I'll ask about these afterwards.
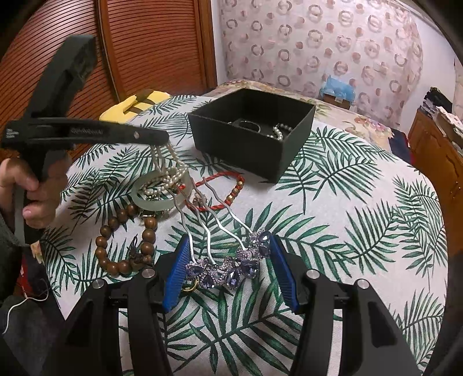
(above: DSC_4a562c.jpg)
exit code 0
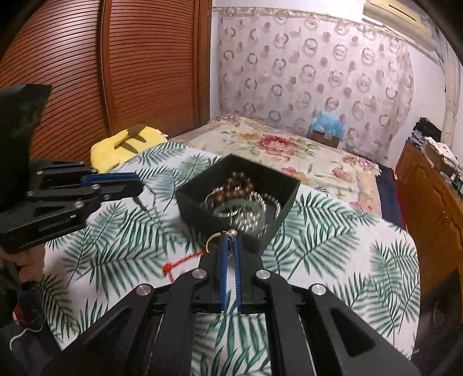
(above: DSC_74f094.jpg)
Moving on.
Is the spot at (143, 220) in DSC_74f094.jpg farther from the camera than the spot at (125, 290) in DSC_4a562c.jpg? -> yes
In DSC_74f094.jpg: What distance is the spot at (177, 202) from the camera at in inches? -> 9 inches
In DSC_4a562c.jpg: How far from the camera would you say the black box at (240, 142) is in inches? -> 7 inches
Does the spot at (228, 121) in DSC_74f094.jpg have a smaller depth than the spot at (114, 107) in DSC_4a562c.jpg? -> no
